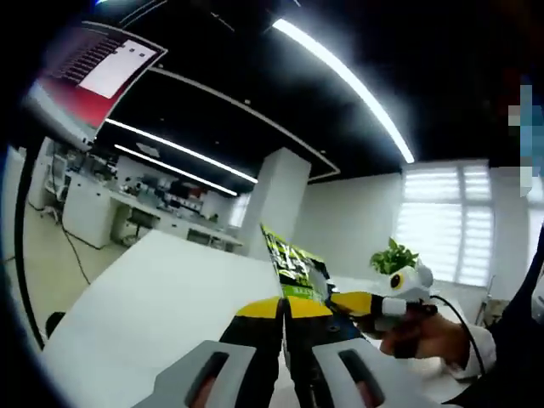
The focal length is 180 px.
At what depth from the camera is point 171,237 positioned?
78.2cm

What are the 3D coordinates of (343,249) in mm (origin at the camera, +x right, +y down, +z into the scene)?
(1122, 603, 3018)

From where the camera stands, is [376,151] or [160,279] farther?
[376,151]

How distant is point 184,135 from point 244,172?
188.6 centimetres

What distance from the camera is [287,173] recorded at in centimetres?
315.1

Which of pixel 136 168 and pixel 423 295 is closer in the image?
pixel 423 295

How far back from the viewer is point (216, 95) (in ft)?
7.146

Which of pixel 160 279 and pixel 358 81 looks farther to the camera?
pixel 358 81

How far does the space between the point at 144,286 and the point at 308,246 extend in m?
3.623

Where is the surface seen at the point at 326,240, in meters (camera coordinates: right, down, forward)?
(0.898, 0.479, 3.391)

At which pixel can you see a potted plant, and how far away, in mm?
(392, 255), 1004 mm

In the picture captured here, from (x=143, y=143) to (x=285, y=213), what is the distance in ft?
15.395

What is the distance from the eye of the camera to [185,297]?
266 mm

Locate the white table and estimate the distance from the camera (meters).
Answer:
(161,306), 0.198 meters

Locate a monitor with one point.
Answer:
[93,72]

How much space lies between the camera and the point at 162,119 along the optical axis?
2896mm

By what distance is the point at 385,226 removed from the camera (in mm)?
2522

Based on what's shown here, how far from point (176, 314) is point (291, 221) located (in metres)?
3.004

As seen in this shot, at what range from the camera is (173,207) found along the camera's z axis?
170.36 inches

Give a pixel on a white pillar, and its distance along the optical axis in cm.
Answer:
(276, 200), 304.0 cm

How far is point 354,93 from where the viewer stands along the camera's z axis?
1677 millimetres
